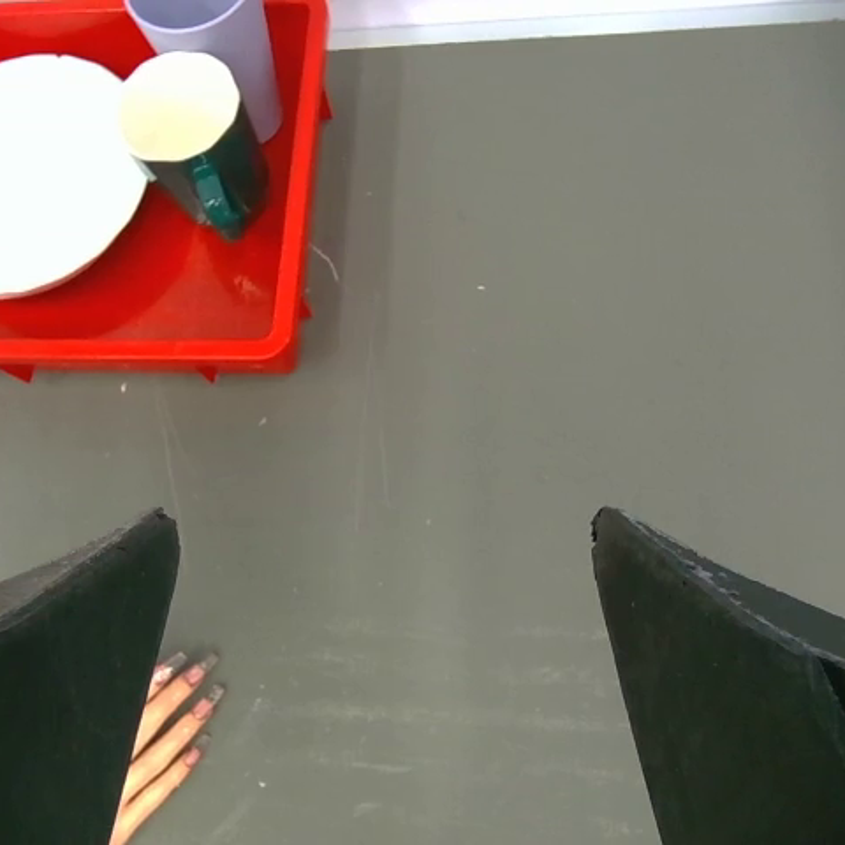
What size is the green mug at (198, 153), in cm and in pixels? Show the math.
Real size ≈ 12.8 cm
Edges: (156, 56), (236, 238)
Size in pixels = √((236 - 156)² + (238 - 56)²) = 199 px
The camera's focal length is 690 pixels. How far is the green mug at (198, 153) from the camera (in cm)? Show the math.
Distance from the camera = focal length × real size / size in pixels = 690 × 12.8 / 199 = 44.4 cm
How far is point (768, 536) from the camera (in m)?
0.45
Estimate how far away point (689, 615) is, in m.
0.10
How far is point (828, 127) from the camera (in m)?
0.52
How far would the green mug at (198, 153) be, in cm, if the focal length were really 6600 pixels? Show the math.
Distance from the camera = focal length × real size / size in pixels = 6600 × 12.8 / 199 = 424.5 cm
